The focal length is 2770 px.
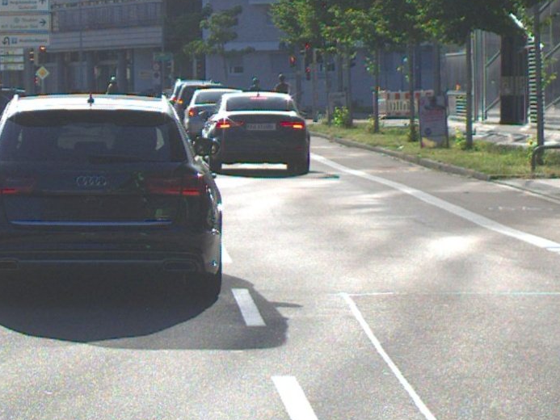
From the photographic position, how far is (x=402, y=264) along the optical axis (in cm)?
2223

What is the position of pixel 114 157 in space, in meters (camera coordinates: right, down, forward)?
(-1.09, -0.34, 18.22)

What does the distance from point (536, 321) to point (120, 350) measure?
321 centimetres

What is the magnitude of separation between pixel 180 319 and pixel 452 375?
3420 millimetres

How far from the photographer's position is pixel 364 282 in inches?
818

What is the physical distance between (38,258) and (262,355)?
3336mm

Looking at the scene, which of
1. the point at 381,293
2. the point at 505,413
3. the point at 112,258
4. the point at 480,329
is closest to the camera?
the point at 505,413

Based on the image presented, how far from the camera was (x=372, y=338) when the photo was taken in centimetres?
1628

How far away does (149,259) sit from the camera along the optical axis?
715 inches

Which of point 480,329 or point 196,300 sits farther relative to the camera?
point 196,300

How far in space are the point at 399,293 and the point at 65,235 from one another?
273 centimetres

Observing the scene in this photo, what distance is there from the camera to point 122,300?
18669 mm

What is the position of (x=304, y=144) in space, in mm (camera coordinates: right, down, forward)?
(413, -1093, 47003)

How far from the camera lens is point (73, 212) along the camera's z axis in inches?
703

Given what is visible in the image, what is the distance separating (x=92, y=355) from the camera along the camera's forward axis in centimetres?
1510

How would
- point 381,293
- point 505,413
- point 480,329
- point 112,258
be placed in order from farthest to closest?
point 381,293
point 112,258
point 480,329
point 505,413

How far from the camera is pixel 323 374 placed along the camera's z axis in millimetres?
14297

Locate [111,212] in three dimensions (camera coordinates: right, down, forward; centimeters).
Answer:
(-110, 2, 1813)

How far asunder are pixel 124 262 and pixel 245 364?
3.51 metres

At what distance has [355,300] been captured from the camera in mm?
18983

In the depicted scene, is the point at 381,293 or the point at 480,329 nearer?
the point at 480,329

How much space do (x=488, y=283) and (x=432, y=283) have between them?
0.40 metres
